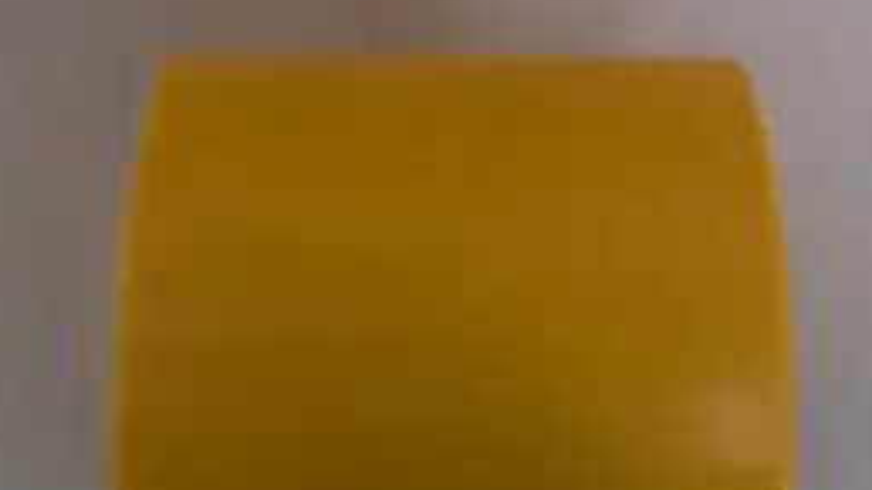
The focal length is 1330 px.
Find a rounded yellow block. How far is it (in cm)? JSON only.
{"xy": [451, 329], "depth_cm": 6.5}
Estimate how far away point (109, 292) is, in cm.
9.6
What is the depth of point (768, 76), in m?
0.09
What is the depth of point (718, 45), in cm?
9.2
